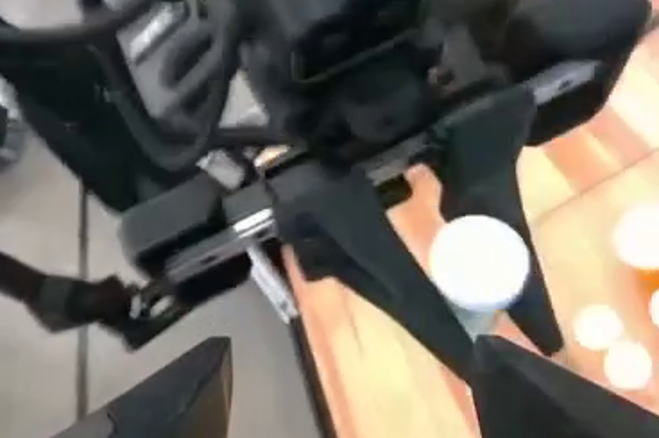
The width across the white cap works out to 1.0 inches.
